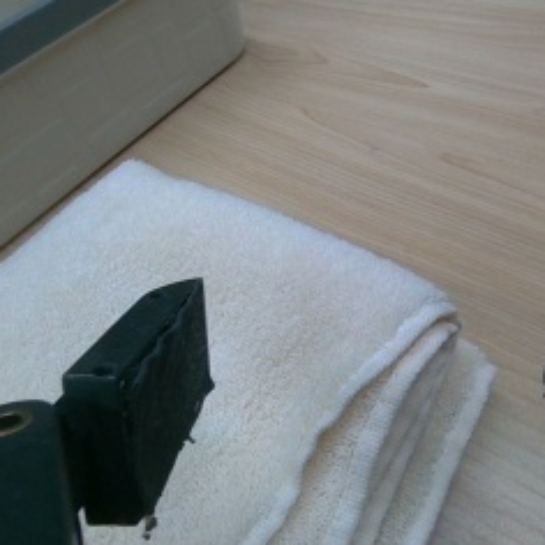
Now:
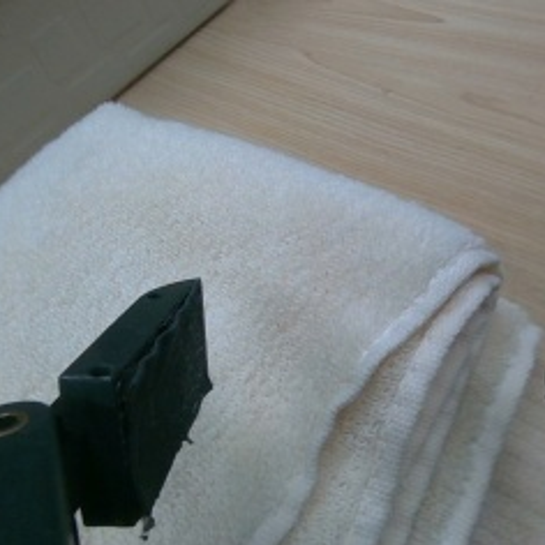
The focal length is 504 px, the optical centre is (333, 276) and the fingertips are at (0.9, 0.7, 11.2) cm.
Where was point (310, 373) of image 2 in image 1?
[299, 401]
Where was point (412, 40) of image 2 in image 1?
[399, 103]
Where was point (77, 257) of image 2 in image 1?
[105, 298]
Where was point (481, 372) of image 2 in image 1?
[442, 404]
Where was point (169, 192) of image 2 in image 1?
[184, 245]
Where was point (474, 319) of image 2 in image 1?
[435, 360]
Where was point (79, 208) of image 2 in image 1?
[108, 256]
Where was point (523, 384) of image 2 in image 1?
[478, 414]
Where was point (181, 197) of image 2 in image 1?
[194, 249]
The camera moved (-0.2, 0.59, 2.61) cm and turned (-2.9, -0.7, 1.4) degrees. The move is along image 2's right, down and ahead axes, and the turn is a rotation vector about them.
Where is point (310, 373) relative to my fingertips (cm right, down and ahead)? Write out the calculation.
Same point in image 1: (299, 401)
Lens distortion: small
Corrected for the turn = (299, 401) rotated by (2.9, 0.7, -1.4) degrees = (308, 375)
Disparity in x = 308 − 310 = -2 px, too small to triangulate
Depth ≈ 11.3 cm
Right of the camera = (x − centre x) × depth / focal length = (310 − 333) × 11.3 / 504 = -0.5 cm
Down from the camera = (y − centre y) × depth / focal length = (373 − 276) × 11.3 / 504 = 2.2 cm
Offset = (right, down, depth) − fingertips = (-0.5, 2.2, 11.3) − (0.9, 0.7, 11.2) = (-1.4, 1.5, 0.1) cm
If I closed now, would that point be between the fingertips? maybe
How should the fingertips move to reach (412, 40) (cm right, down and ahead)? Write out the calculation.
Same point in image 1: (399, 103)
Lens distortion: small
Corrected for the turn = (399, 103) rotated by (2.9, 0.7, -1.4) degrees = (402, 72)
Disparity in y = 72 − 40 = 32 px
Pixels from centre = 72 − 276 = -204 px
Depth = (focal length × move down − pixels from centre × move ahead) / disparity = (504 × 0.59 − (-204) × 2.61) / 32 = (297.36 − (-532.44)) / 32 = 829.8 / 32 = 25.9 cm
Right of the camera = (x − centre x) × depth / focal length = (412 − 333) × 25.9 / 504 = 4.1 cm
Down from the camera = (y − centre y) × depth / focal length = (40 − 276) × 25.9 / 504 = -12.1 cm
Offset = (right, down, depth) − fingertips = (4.1, -12.1, 25.9) − (0.9, 0.7, 11.2) = (3.2, -12.8, 14.7) cm
If I closed now, would that point be between the fingertips? no
